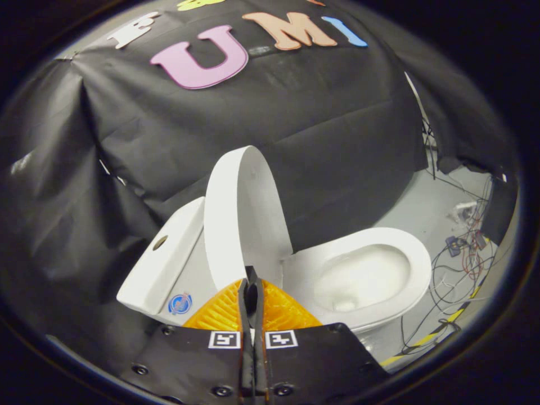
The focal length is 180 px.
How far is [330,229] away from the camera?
84.9cm

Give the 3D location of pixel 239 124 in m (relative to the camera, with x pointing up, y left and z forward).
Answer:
(0.296, 0.095, 0.548)

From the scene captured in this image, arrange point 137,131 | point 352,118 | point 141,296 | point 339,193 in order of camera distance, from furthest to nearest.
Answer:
point 339,193 > point 352,118 > point 137,131 > point 141,296

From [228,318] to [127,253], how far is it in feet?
1.513

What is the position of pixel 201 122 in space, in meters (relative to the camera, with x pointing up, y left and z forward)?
(0.303, 0.216, 0.519)

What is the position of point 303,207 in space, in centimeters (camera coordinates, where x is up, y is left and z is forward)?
(-2.4, -13.8, 75.1)

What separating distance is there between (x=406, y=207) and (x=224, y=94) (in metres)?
1.117

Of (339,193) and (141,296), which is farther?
(339,193)

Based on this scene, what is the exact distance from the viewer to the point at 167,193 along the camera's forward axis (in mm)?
582

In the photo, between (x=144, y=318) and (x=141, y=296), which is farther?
(x=144, y=318)

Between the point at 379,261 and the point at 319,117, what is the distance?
57.6 cm

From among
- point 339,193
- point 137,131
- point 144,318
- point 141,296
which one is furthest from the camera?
point 339,193

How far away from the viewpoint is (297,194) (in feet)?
2.350

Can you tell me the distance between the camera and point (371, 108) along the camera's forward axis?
58.8cm

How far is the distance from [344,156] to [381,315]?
63.5 cm

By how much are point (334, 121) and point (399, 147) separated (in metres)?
0.418

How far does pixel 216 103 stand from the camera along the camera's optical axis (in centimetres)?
49.7

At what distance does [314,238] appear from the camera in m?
0.857

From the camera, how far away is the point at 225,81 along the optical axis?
46.1cm

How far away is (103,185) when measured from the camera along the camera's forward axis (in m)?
0.392

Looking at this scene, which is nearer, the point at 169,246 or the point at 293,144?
the point at 169,246

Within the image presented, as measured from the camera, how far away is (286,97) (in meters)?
0.528

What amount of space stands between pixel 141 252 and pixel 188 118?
0.498 metres
